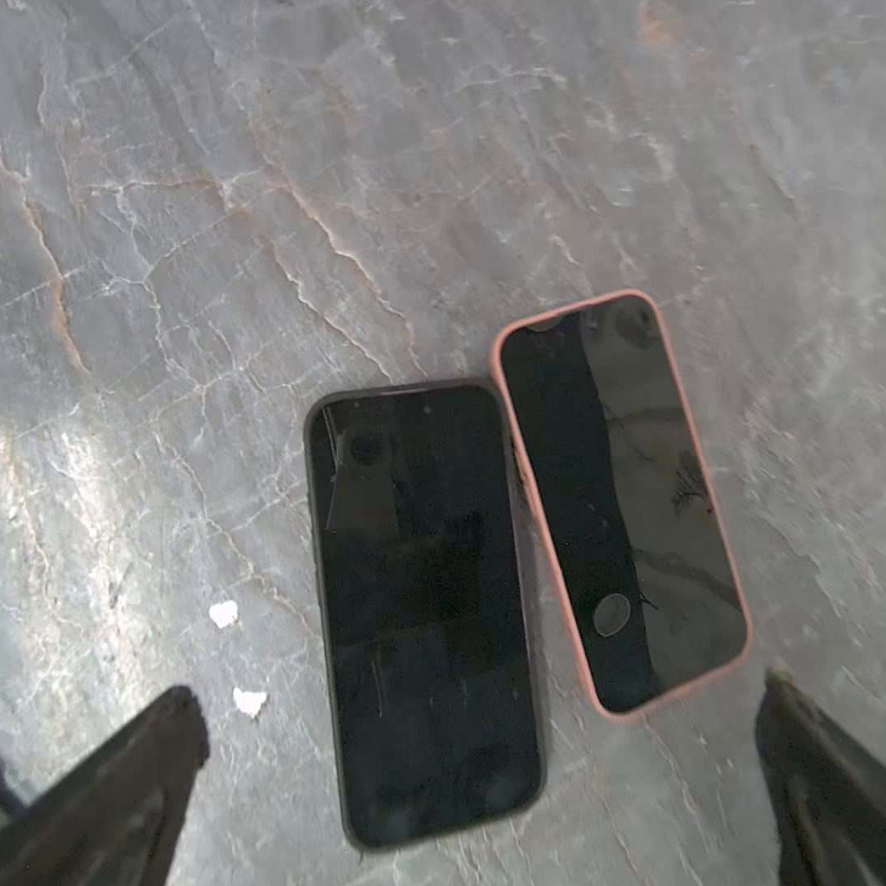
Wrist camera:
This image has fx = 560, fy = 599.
> Does nudging the pink-cased phone at pixel 620,502 on its left side, as the camera sees it, move it farther or closer, relative to the black phone at pixel 422,612?
A: closer
B: farther
B
> Listing them right to left as the camera sees them, which should I name first, the pink-cased phone at pixel 620,502 or the black phone at pixel 422,612?
A: the pink-cased phone
B: the black phone
A
